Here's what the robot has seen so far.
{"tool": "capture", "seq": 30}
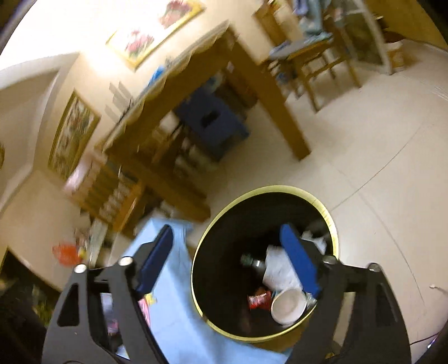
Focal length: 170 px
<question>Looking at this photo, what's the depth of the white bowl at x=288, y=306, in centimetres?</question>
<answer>I'd estimate 23.9 centimeters.</answer>
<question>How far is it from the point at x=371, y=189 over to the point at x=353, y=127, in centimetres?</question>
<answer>~42.5 centimeters</answer>
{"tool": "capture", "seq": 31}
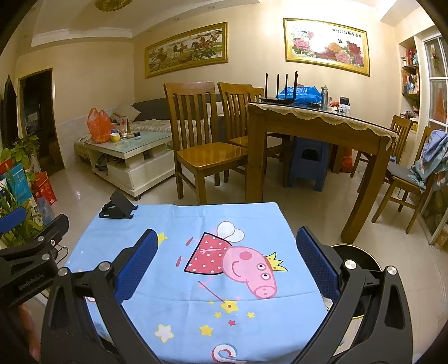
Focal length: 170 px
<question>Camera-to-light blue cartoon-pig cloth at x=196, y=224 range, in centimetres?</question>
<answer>I'd say 48.1 centimeters.</answer>
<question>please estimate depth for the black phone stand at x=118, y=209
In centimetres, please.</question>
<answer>I'd estimate 51.4 centimeters.</answer>
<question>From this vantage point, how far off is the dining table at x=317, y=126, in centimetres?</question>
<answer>Around 74.8 centimeters.</answer>
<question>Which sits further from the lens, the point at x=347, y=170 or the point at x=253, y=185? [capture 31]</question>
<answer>Farther: the point at x=347, y=170</answer>
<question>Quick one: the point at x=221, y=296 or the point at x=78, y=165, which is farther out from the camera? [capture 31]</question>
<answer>Looks like the point at x=78, y=165.</answer>
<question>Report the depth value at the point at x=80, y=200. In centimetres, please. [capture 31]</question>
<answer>About 137.4 centimeters.</answer>
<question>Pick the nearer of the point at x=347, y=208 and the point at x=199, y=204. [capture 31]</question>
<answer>Closer: the point at x=199, y=204</answer>
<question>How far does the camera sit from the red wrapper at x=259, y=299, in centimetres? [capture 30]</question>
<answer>Close to 28.8 centimeters.</answer>
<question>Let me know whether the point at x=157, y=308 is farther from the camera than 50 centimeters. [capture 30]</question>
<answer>No</answer>
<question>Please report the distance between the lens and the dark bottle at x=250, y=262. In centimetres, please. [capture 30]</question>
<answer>Maybe 33.8 centimeters.</answer>
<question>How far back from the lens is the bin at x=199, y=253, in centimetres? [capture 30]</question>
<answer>The bin at x=199, y=253 sits about 28.9 centimeters away.</answer>
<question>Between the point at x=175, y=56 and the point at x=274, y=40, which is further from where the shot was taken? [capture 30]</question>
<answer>The point at x=175, y=56, by depth.</answer>
